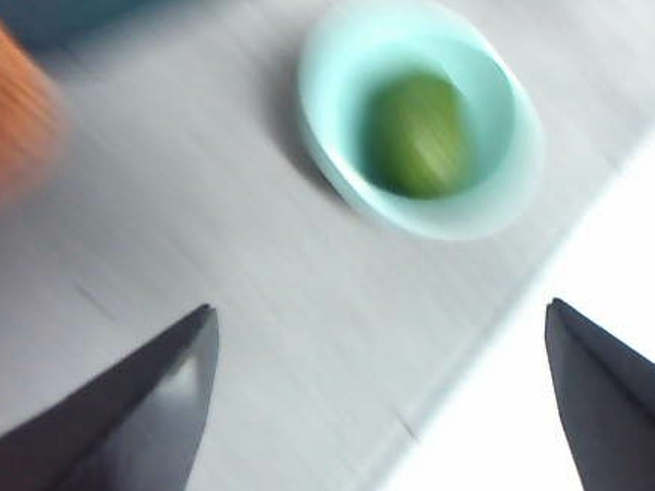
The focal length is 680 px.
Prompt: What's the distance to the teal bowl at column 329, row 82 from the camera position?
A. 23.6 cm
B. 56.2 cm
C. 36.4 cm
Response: C

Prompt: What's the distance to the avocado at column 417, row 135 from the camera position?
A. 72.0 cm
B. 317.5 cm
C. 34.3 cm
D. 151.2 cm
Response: C

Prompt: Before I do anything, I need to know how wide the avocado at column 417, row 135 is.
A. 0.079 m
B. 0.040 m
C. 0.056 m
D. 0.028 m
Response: C

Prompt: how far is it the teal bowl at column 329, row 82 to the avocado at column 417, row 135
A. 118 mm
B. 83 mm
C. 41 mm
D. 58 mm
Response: D

